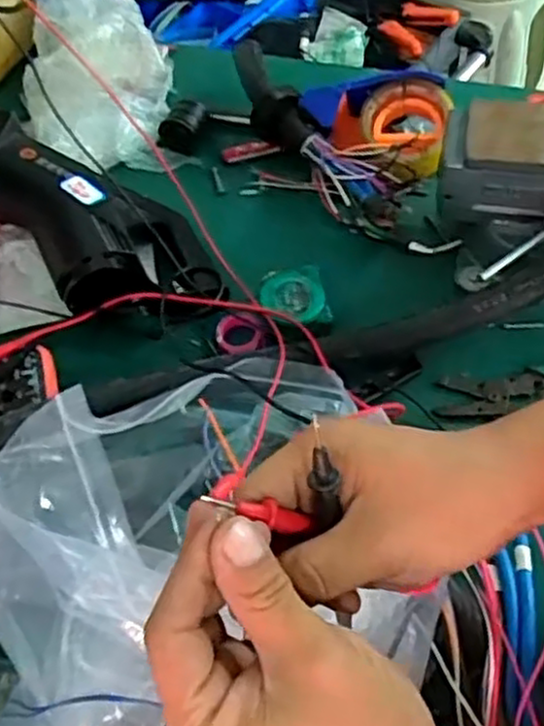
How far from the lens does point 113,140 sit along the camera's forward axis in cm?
81.1

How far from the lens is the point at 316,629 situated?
25.0cm

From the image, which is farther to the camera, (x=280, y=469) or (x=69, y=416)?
(x=69, y=416)

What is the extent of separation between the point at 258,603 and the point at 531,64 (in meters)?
1.75

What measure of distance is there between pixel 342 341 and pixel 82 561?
296mm

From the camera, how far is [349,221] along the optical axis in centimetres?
68.9

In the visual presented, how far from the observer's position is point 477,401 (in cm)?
61.1

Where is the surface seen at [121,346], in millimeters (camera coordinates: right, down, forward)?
(-140, -16, 698)

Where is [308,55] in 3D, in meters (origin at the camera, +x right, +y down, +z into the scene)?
(0.053, -0.441, 1.053)

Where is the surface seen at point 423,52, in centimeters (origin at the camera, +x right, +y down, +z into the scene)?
(22.3, -45.7, 107.2)

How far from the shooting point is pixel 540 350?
2.073 feet

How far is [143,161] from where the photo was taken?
2.658 ft

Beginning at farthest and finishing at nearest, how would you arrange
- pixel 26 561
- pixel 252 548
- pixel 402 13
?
pixel 402 13 → pixel 26 561 → pixel 252 548

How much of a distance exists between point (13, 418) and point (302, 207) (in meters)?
0.35

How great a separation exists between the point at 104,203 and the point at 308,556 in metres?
0.51

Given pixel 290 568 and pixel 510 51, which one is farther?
pixel 510 51

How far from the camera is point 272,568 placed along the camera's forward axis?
0.851ft

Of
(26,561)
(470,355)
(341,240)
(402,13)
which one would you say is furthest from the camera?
(402,13)

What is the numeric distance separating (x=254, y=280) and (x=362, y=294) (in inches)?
4.40

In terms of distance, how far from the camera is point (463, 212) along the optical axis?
655 mm

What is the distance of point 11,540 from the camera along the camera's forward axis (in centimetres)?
46.0

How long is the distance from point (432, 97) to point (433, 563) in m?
0.59
